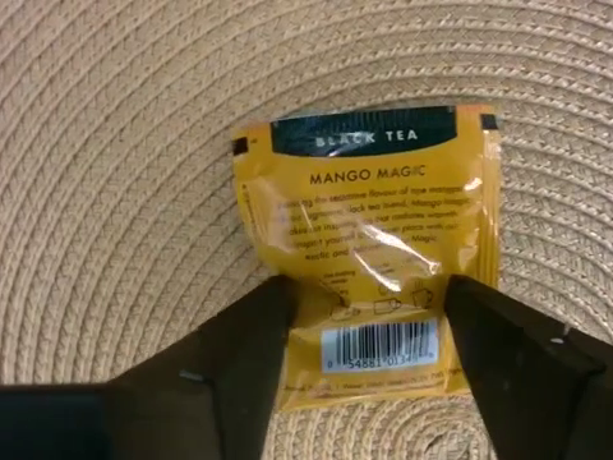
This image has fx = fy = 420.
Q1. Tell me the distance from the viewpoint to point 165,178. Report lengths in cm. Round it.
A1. About 10cm from the camera.

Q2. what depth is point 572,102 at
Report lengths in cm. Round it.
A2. Maybe 9cm.

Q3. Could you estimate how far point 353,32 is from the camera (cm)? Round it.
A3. The depth is 9cm.

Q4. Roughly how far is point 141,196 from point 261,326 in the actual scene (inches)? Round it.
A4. I'd say 2in.

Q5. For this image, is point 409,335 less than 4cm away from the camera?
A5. No

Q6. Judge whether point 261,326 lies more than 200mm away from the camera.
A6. No

